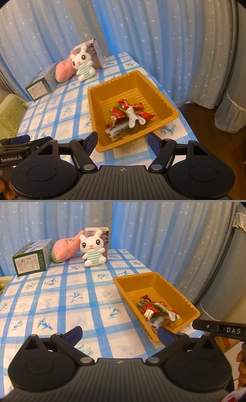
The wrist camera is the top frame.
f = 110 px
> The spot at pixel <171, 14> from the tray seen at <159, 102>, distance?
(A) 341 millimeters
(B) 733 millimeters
(B)
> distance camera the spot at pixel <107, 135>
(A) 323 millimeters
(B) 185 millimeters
(A)
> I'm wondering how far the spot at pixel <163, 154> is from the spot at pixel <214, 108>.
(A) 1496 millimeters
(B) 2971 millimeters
(A)
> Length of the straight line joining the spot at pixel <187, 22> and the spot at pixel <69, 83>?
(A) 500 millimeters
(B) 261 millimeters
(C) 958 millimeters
(C)
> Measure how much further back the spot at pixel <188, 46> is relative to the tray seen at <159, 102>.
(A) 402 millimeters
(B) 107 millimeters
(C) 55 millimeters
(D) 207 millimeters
(A)
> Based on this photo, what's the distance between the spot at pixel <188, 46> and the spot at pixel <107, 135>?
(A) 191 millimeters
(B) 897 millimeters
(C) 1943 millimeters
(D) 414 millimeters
(B)
